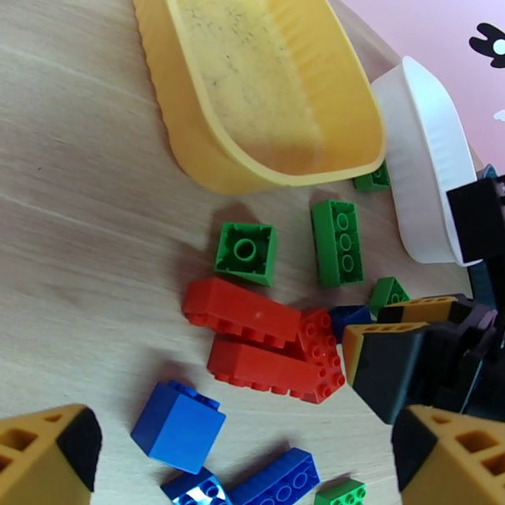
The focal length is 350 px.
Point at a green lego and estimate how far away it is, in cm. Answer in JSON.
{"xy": [334, 218], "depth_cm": 25.7}
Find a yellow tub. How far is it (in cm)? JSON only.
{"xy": [267, 100], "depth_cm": 25.6}
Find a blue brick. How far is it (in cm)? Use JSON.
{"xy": [179, 423], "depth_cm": 15.8}
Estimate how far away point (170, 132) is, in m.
0.198
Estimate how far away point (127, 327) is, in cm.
18.1
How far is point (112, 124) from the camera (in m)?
0.188
